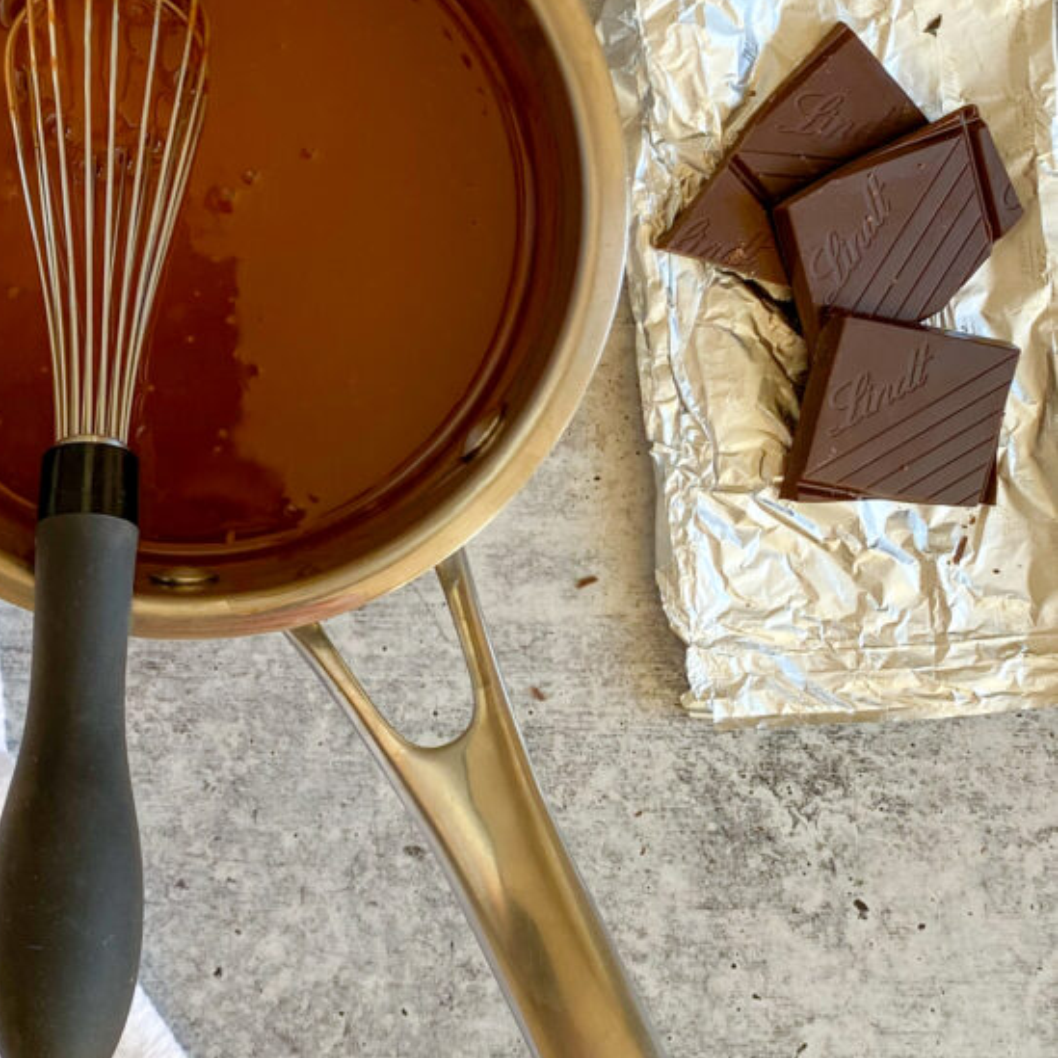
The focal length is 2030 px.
[request] How far would I have to move to get from the whisk wires located at (x=101, y=137) to the dark chocolate piece located at (x=794, y=149) in a straight line? Report lengths in inches.
[reply] About 7.2 inches.
[request] Of the two, the pan interior and the whisk gray handle located at (x=68, y=825), which is closest to the camera?
[reply] The whisk gray handle.
[request] What's nearer the camera in this picture, the dark chocolate piece located at (x=794, y=149) or the whisk wires?
[reply] The whisk wires.
